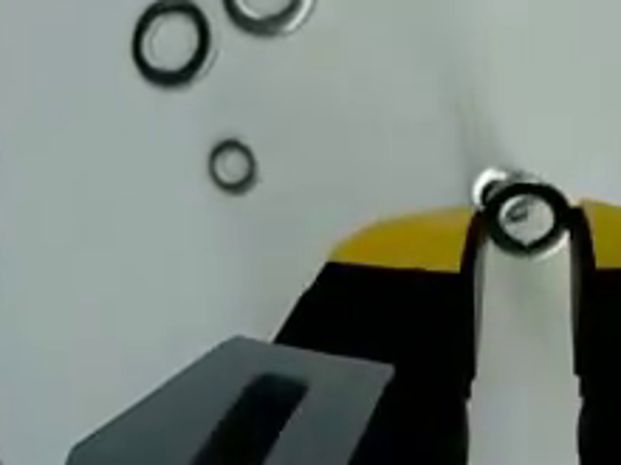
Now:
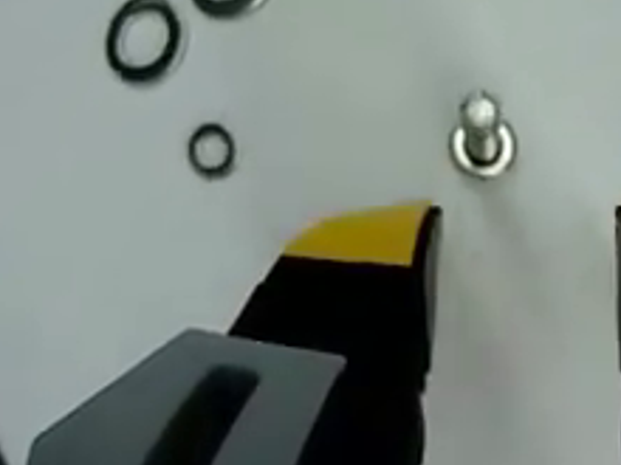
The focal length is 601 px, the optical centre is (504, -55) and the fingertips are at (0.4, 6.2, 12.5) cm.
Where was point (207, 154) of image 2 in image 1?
[227, 169]
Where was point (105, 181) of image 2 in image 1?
[120, 181]
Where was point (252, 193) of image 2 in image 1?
[269, 210]
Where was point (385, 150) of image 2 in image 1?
[402, 174]
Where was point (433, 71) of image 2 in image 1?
[455, 101]
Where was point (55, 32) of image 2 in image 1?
[80, 26]
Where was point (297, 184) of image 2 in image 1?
[315, 203]
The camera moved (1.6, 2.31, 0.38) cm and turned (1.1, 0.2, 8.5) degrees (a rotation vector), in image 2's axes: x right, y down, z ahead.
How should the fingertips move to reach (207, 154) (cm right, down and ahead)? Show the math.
In image 1: (227, 169)
Lens distortion: too large to triangulate
Depth by eye ≈ 17.4 cm
Right of the camera ≈ -9.9 cm
Down from the camera ≈ 7.0 cm
Offset = (right, down, depth) − fingertips = (-9.9, 7.0, 17.4) − (0.4, 6.2, 12.5) = (-10.3, 0.8, 4.9) cm
Is that point where the fingertips would close? no
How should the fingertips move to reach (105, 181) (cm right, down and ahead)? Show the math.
In image 1: (120, 181)
Lens distortion: too large to triangulate
Depth by eye ≈ 16.5 cm
Right of the camera ≈ -14.0 cm
Down from the camera ≈ 8.3 cm
Offset = (right, down, depth) − fingertips = (-14.0, 8.3, 16.5) − (0.4, 6.2, 12.5) = (-14.4, 2.1, 4.0) cm
Is that point where the fingertips would close? no
